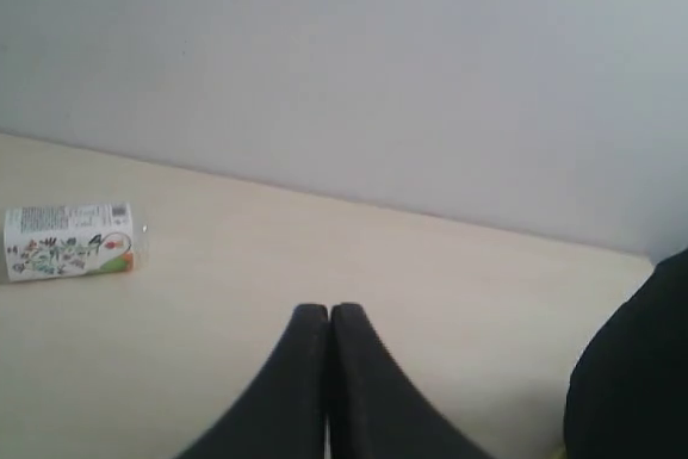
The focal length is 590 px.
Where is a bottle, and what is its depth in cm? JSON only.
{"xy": [32, 242], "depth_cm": 53.4}
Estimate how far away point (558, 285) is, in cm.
68.2
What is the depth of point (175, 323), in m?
0.540
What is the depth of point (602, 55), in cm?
65.0
